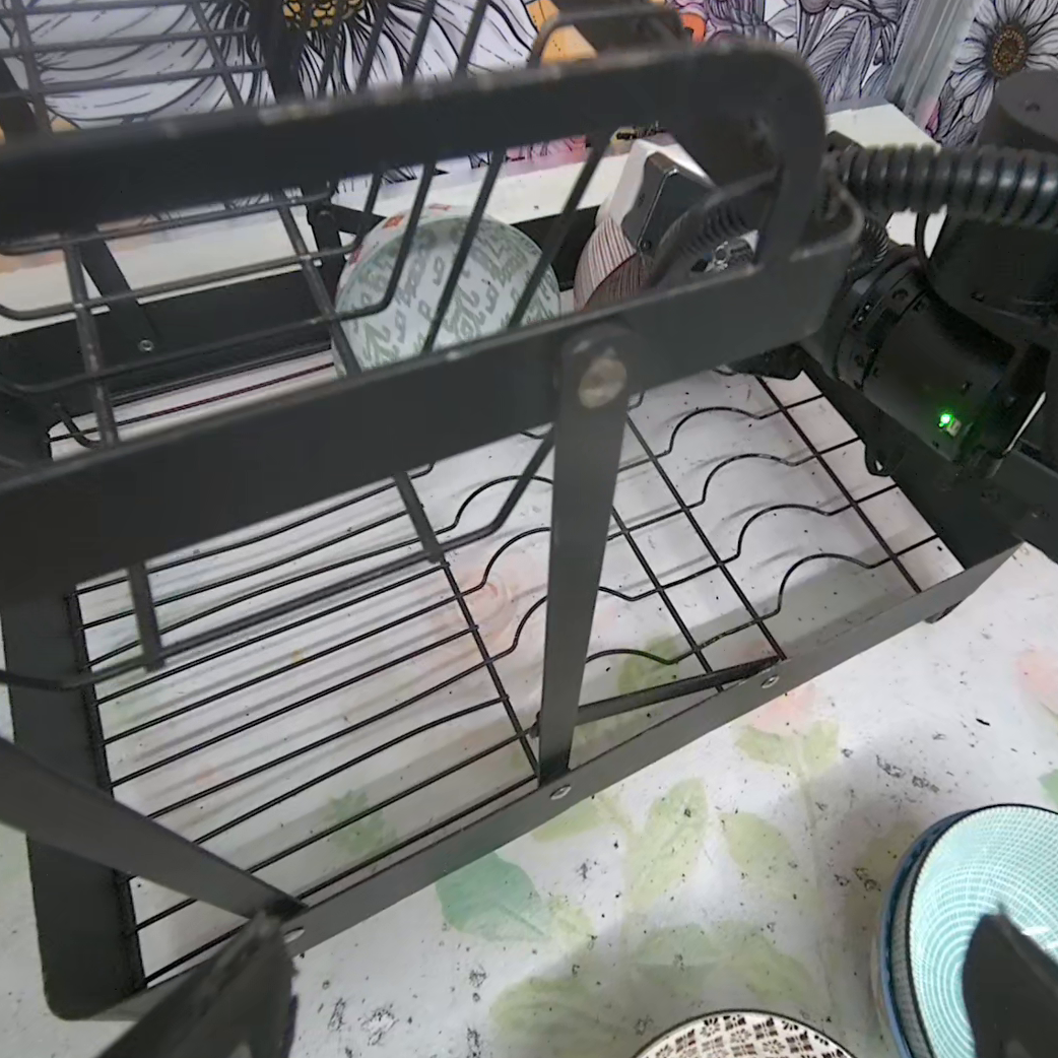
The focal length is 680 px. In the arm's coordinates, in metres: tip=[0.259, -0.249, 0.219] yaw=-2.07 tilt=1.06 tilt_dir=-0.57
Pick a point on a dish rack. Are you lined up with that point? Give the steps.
Dish rack: at (367, 604)
Spot straight below the gripper: (557, 1029)
Error right in the image ~ -0.103 m
Error up in the image ~ 0.167 m
Image right, in the arm's axes = (cos(yaw), sin(yaw)) = (cos(-2.07), sin(-2.07)) = (-0.479, -0.878)
Image up, in the arm's axes = (-sin(yaw), cos(yaw)) = (0.878, -0.479)
Move = error right * image right + error up * image up = -0.103 * (-0.479, -0.878) + 0.167 * (0.878, -0.479) = (0.196, 0.010) m
Target = tip + move = (0.259, -0.249) + (0.196, 0.010) = (0.455, -0.239) m
Distance to move = sqrt(0.196**2 + 0.010**2) = 0.196 m
Lined up (within 0.02 m)? 0.196 >= 0.02, so no
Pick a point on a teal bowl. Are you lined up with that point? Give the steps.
Teal bowl: at (1010, 858)
Spot straight below the gripper: (557, 1029)
Error right in the image ~ 0.174 m
Error up in the image ~ 0.052 m
Image right, in the arm's axes = (cos(yaw), sin(yaw)) = (cos(-2.07), sin(-2.07)) = (-0.479, -0.878)
Image up, in the arm's axes = (-sin(yaw), cos(yaw)) = (0.878, -0.479)
Move = error right * image right + error up * image up = 0.174 * (-0.479, -0.878) + 0.052 * (0.878, -0.479) = (-0.038, -0.178) m
Target = tip + move = (0.259, -0.249) + (-0.038, -0.178) = (0.221, -0.427) m
Distance to move = sqrt((-0.038)**2 + (-0.178)**2) = 0.182 m
Lined up (within 0.02 m)? 0.182 >= 0.02, so no
